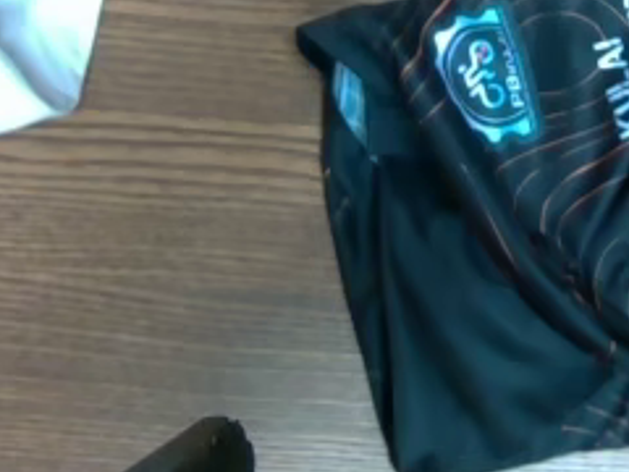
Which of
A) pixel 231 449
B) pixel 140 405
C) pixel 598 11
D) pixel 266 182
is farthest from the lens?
pixel 140 405

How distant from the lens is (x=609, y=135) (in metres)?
0.32

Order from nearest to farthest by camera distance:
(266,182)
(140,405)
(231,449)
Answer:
(231,449) → (266,182) → (140,405)

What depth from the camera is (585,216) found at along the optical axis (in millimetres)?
326

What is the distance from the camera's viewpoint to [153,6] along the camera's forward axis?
36.1cm

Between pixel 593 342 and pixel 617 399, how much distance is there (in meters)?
0.03

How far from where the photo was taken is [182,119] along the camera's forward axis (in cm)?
36.9

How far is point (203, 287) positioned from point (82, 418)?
7.8 cm

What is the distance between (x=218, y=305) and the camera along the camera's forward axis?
38.3 centimetres

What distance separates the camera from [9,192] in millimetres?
386

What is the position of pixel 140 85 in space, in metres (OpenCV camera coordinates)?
(-0.068, -0.062, 0.368)

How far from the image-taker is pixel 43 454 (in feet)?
1.34

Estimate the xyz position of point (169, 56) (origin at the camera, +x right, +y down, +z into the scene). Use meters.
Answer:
(-0.057, -0.073, 0.364)

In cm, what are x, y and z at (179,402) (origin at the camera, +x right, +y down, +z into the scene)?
(-5.4, 7.0, 39.5)

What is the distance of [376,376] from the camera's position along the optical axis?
36.7 cm

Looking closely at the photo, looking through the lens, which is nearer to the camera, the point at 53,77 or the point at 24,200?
the point at 53,77

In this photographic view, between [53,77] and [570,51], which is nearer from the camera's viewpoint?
[570,51]

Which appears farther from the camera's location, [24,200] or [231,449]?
[24,200]

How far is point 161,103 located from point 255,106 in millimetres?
38

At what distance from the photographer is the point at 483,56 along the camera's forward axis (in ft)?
1.04

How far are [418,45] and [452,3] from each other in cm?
2.3

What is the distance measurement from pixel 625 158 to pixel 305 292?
146mm

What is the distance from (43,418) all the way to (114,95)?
0.465 feet
